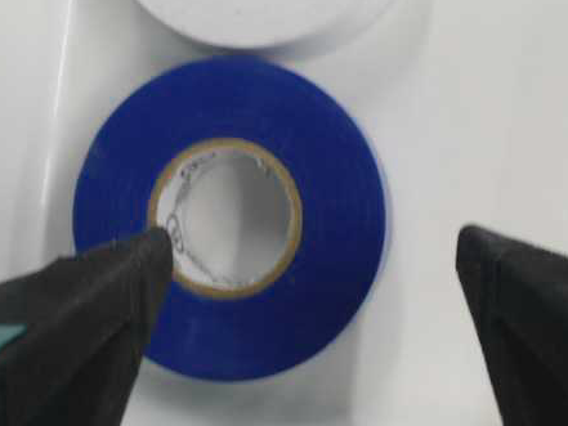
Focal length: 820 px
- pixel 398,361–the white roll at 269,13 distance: 8.7 cm
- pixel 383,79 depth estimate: 20.1 cm
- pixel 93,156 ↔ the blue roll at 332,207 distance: 6.0 cm
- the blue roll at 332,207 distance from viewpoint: 18.7 cm
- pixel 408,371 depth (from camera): 19.7 cm
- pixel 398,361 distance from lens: 19.8 cm
